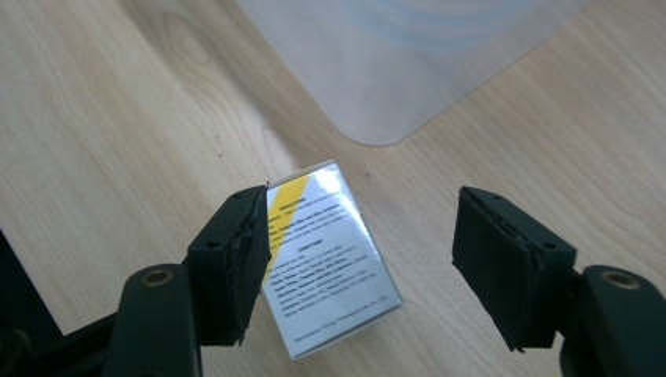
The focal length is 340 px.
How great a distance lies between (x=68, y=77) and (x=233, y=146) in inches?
4.01

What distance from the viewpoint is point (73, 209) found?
16.9cm

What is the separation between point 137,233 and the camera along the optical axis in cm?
16.8

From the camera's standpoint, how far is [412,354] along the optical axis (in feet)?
0.529

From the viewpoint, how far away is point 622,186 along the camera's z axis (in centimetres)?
19.2

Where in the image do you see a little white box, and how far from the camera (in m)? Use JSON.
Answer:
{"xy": [329, 255], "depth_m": 0.130}

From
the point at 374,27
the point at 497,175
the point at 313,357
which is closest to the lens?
the point at 313,357

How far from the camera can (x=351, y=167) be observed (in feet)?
0.609

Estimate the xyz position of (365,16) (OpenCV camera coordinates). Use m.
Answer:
(0.021, -0.107, 0.213)

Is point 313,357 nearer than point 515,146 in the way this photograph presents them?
Yes

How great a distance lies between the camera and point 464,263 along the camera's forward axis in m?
0.096

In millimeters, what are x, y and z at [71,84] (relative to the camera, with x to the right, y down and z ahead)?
(-145, -58, 188)

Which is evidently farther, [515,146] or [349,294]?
[515,146]

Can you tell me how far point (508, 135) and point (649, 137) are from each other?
0.286ft

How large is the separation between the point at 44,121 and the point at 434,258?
21.8cm

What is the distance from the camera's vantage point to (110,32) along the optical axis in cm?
20.0

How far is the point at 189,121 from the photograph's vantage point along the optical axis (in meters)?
0.187

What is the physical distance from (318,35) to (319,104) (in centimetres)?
4.7
